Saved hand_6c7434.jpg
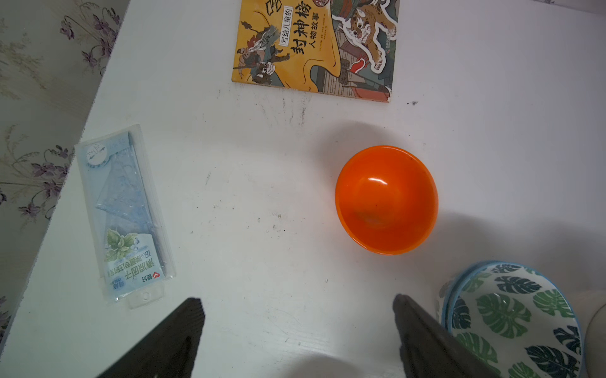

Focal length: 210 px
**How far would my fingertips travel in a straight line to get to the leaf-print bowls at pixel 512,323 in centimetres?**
That's about 29.3cm.

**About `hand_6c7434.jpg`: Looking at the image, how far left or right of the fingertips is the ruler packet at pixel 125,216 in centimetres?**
Should be 22.7cm left.

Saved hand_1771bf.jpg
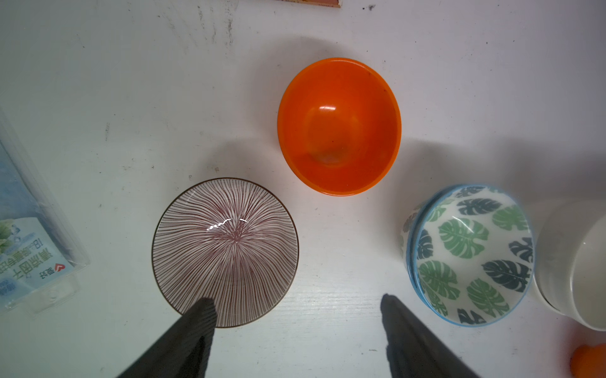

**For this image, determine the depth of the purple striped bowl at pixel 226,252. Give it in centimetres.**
21.4cm from the camera.

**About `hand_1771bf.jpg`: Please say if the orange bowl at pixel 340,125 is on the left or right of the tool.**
Right!

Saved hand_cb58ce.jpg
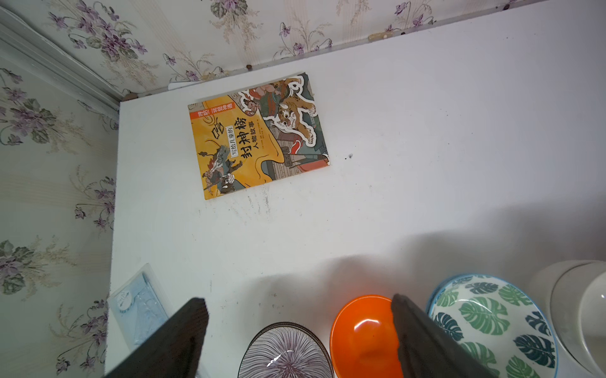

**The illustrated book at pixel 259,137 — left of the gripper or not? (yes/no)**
yes

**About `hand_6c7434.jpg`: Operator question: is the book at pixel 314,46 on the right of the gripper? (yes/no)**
yes

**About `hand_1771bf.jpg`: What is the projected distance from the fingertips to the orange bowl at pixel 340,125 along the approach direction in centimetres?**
17.1cm in the pointing direction.

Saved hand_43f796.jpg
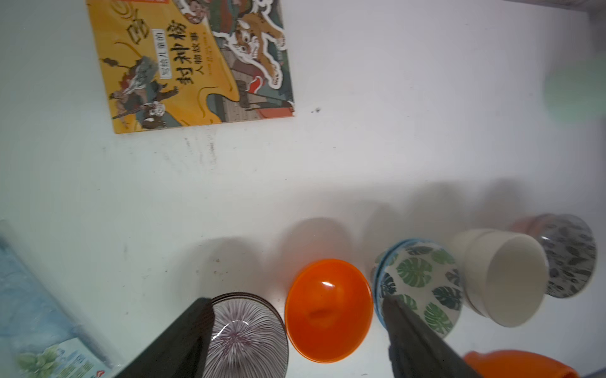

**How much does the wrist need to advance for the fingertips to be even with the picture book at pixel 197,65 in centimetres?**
The picture book at pixel 197,65: 25.4cm.

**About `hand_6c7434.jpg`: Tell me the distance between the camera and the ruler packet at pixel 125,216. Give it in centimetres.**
Depth: 27.7cm.

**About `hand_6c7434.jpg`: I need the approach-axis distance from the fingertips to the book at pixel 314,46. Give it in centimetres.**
It's 29.9cm.

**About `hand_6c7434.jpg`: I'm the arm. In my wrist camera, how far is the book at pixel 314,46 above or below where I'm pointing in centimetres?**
It's 11.9cm up.

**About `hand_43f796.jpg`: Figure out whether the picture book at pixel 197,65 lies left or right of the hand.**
Left.

